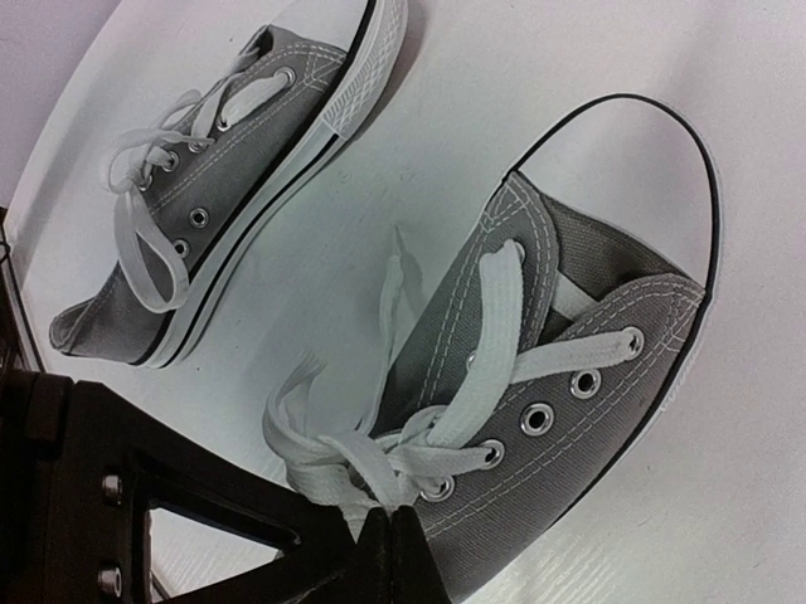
tip-to-shoe @ 214,170 offset	82 mm to the left, then 62 mm up, then 124 mm forward
lateral correction for the white toe cap @ 622,164	right
fingertip plane to the white toe cap @ 622,164	58 mm
